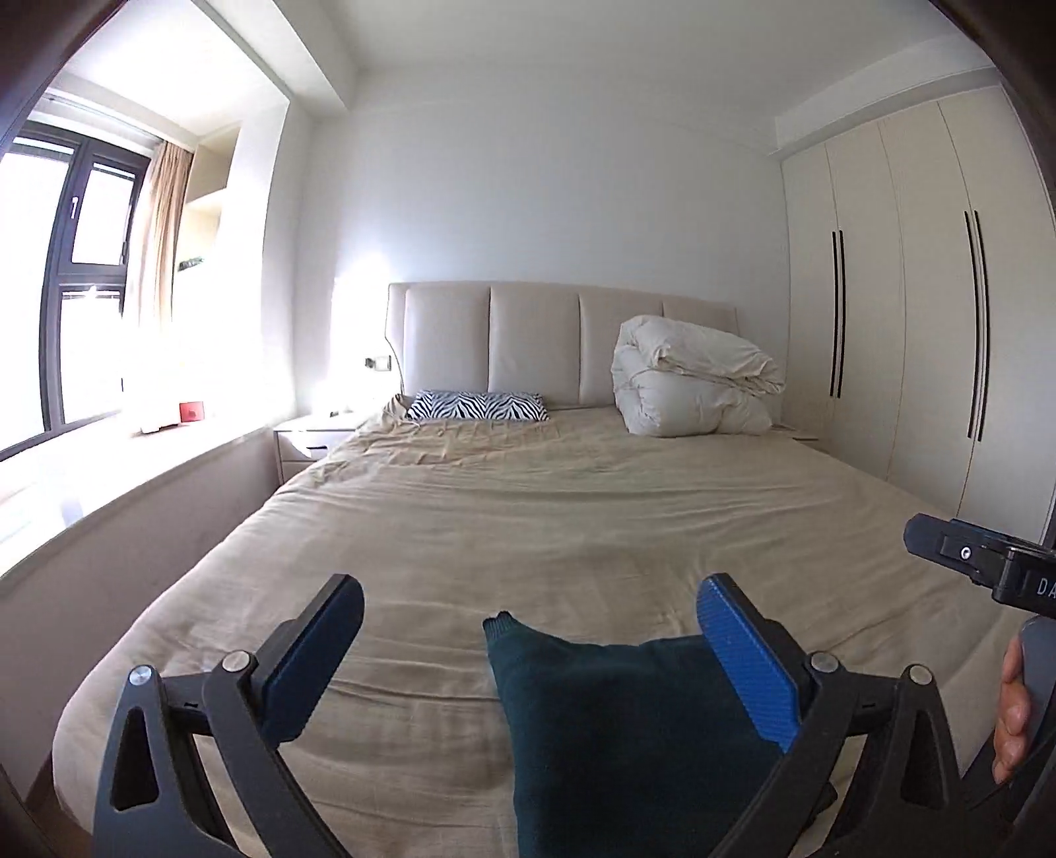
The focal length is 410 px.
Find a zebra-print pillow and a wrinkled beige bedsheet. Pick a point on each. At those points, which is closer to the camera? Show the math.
Zebra-print pillow: at (430, 403), depth ~ 180.7 cm
Wrinkled beige bedsheet: at (577, 525), depth ~ 69.8 cm
Compare the depths: 69.8 < 180.7
Answer: wrinkled beige bedsheet
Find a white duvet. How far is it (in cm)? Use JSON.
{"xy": [680, 377], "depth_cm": 140.7}
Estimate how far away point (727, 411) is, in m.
1.41
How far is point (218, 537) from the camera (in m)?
1.32
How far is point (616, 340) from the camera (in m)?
1.94
